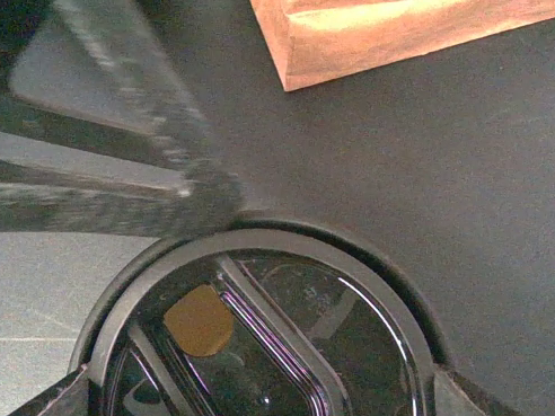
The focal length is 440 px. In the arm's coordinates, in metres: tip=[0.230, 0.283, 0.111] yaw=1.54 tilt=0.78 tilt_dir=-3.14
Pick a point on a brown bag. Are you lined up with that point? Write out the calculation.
Brown bag: at (333, 21)
Where the gripper would land if lowered straight down: (260, 391)
Offset right in the image ~ 0.033 m
Offset up in the image ~ 0.162 m
Image right, in the arm's axes = (cos(yaw), sin(yaw)) = (cos(1.54), sin(1.54)) = (0.031, 1.000)
Image up, in the arm's axes = (-sin(yaw), cos(yaw)) = (-1.000, 0.031)
Move = offset right * image right + offset up * image up = 0.033 * (0.031, 1.000) + 0.162 * (-1.000, 0.031) = (-0.161, 0.038) m
Target = tip + move = (0.230, 0.283) + (-0.161, 0.038) = (0.069, 0.321) m
Length of the move = sqrt((-0.161)**2 + 0.038**2) = 0.165 m
Lined up (within 0.02 m)? 0.165 >= 0.02, so no
